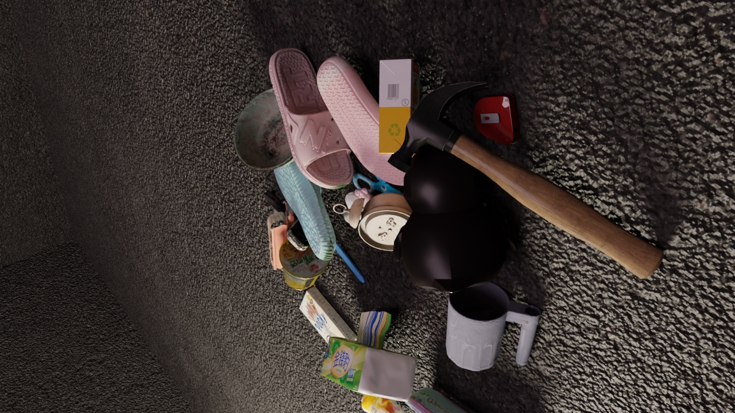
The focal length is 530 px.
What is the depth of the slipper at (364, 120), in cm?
77.0
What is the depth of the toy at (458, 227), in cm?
67.0
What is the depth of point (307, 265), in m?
1.012
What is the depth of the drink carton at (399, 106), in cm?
68.1
